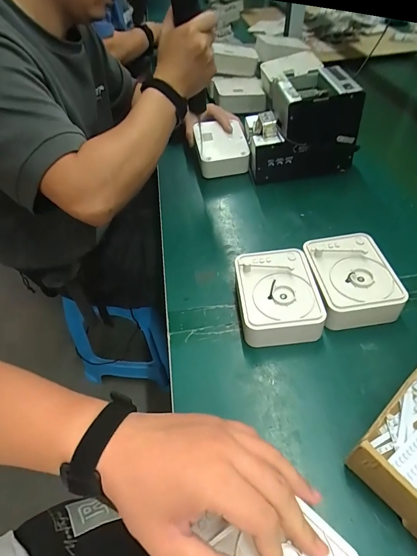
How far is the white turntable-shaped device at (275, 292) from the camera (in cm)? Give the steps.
Opposite edges: (281, 249), (281, 345)
Actual size ≈ 12.7 cm
Size in the image = 345 - 249 = 96 px
Focal length ≈ 340 px
Depth = focal length × actual size / size in the image = 340 × 12.7 / 96 = 45.0 cm
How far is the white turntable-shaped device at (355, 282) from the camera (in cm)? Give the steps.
Opposite edges: (345, 234), (372, 325)
Actual size ≈ 12.7 cm
Size in the image = √((372 - 345)² + (325 - 234)²) = 95 px
Depth = focal length × actual size / size in the image = 340 × 12.7 / 95 = 45.5 cm
